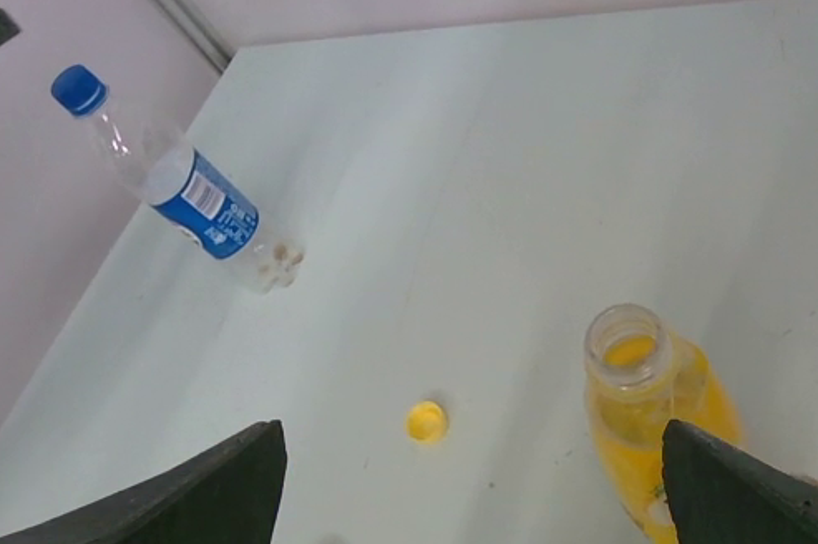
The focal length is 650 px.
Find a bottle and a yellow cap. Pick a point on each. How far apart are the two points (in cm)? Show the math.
Bottle: at (140, 143), depth ~ 46.9 cm
Yellow cap: at (427, 420), depth ~ 47.8 cm
Difference across the image ~ 29.1 cm
Depth difference = 47.8 - 46.9 = 0.9 cm
Total distance = sqrt(difference across the image**2 + depth difference**2) = sqrt(29.1**2 + 0.9**2) = 29.1 cm
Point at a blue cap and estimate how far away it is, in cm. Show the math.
Location: (77, 88)
Edges: (63, 106), (93, 76)
Span in the image = sqrt((93 - 63)**2 + (106 - 76)**2) = 42 px
True span ~ 2.9 cm
Distance from the camera = focal length * true span / span in the image = 650 * 2.9 / 42 = 44.9 cm
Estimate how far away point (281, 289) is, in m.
0.615
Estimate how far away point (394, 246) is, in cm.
58.0
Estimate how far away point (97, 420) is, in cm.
64.0
